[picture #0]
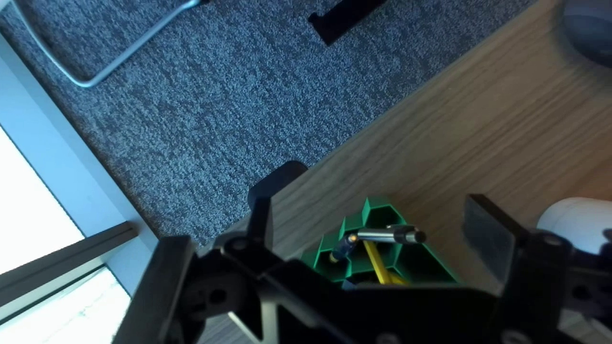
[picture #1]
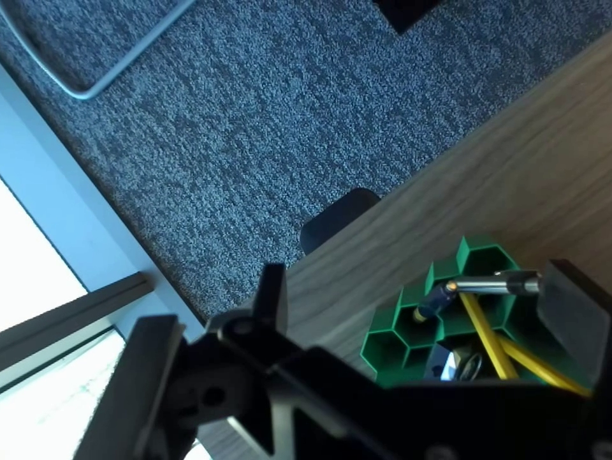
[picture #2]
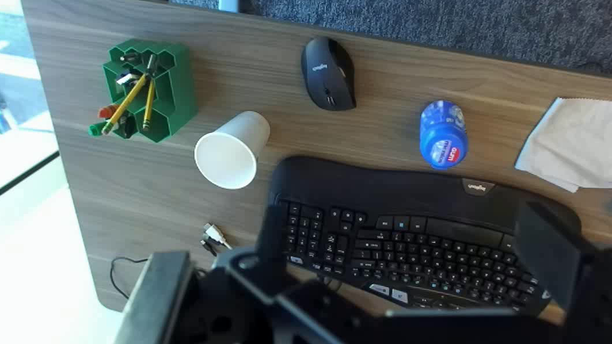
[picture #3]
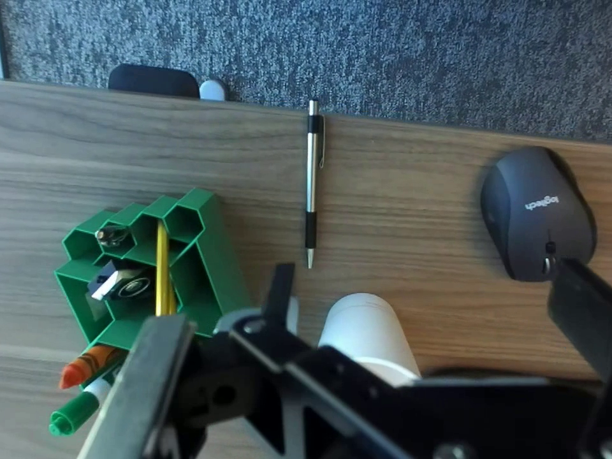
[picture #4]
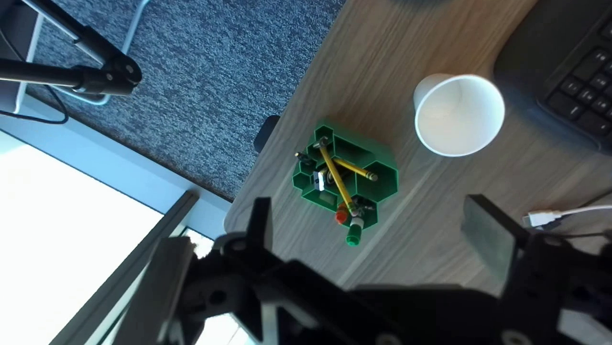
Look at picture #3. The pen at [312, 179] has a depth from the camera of 34 cm.
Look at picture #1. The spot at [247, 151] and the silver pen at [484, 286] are 92 cm apart.
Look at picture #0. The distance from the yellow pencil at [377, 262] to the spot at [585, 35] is 21 cm.
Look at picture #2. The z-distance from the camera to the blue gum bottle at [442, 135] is 49 cm.
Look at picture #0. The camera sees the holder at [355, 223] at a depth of 27 cm.
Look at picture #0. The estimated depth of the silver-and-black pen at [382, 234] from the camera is 21 cm.
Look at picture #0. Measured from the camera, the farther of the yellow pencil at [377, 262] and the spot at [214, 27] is the spot at [214, 27].
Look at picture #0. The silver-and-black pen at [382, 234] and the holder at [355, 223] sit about 6 cm from each other.
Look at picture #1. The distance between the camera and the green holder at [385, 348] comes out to 28 cm.
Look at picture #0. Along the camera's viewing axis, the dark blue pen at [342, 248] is 23 cm out.
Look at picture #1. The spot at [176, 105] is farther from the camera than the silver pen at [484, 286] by 90 cm.
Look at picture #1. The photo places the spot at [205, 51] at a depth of 107 cm.
